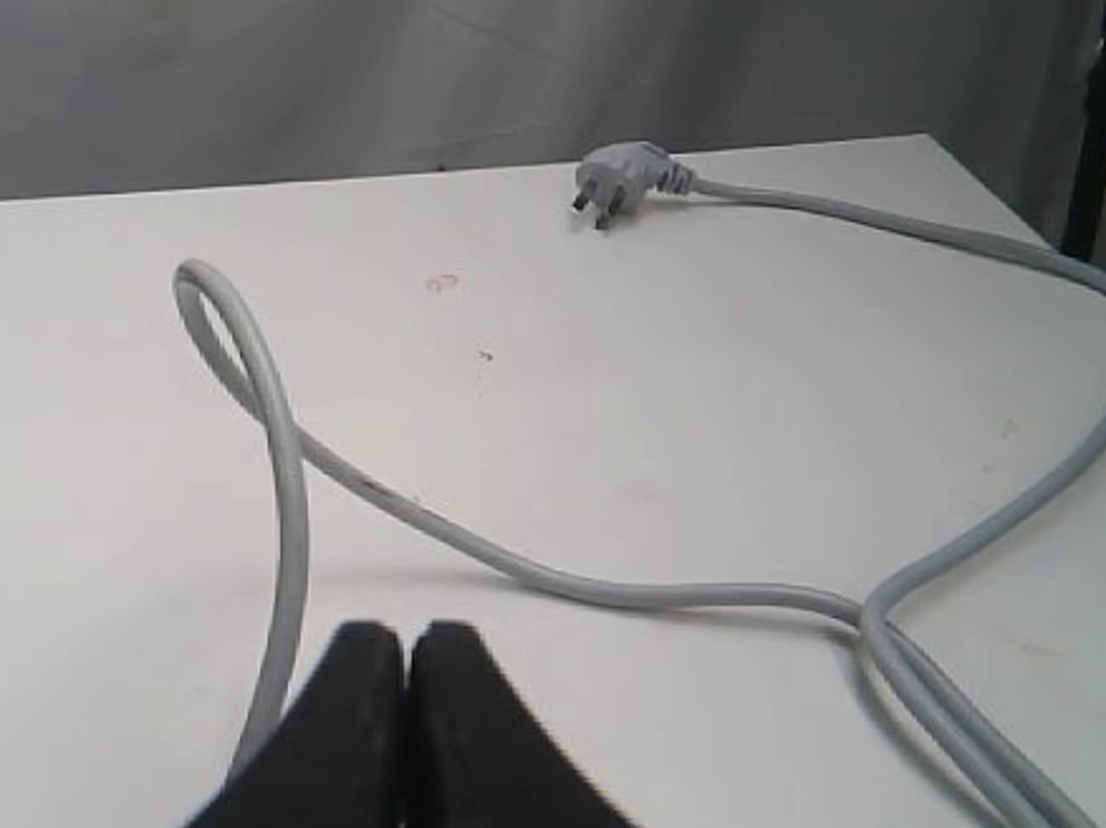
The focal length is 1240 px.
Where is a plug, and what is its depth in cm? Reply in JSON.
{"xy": [619, 175], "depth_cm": 60.4}
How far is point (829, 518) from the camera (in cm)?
42.3
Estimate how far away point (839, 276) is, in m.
0.563
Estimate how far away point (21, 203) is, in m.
0.675
